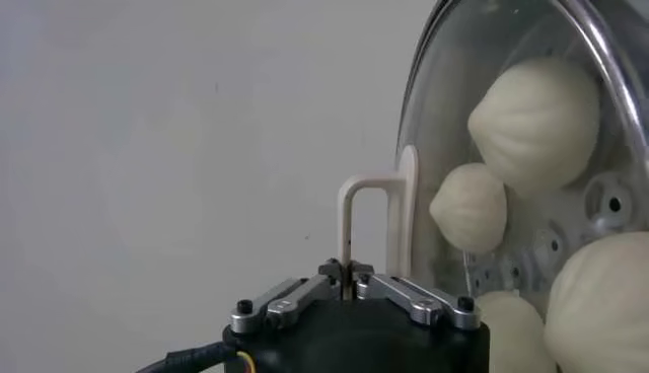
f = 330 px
Q: Tell me the distance from the camera to the spot at pixel (168, 219).
A: 0.502 metres
Q: In terms of distance from the camera, does the spot at pixel (524, 131) exceed the spot at pixel (164, 323)? Write 1 for yes and 0 for no.
A: 0
Q: Is the spot at pixel (367, 164) in excess of 0.9 metres from the lens? Write 1 for yes and 0 for no.
A: 0
Q: Is the spot at pixel (256, 294) more distant from the camera than 0.3 metres? Write 1 for yes and 0 for no.
A: 1
Q: Estimate the depth separation of the spot at pixel (270, 65) relative to the spot at pixel (498, 306).
A: 0.227 metres
Q: How far from the spot at pixel (524, 131) is the spot at pixel (256, 294)?
A: 0.458 metres
Q: Measure the straight-line distance from the spot at pixel (367, 164) to the spot at pixel (164, 323).
A: 0.408 metres
